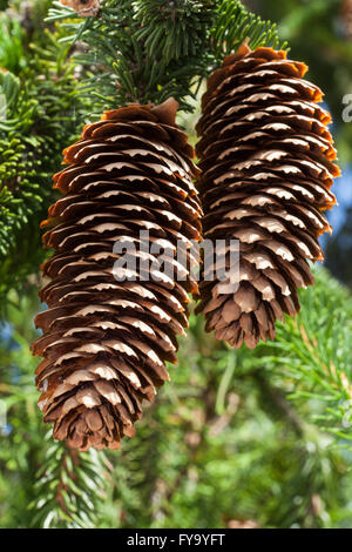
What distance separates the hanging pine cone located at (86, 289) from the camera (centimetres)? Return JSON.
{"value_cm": 27.0}
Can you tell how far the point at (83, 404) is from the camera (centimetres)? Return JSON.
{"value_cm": 26.1}
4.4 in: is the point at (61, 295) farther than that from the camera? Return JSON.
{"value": true}
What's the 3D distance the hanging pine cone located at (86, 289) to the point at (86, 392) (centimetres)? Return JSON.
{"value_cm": 3.4}
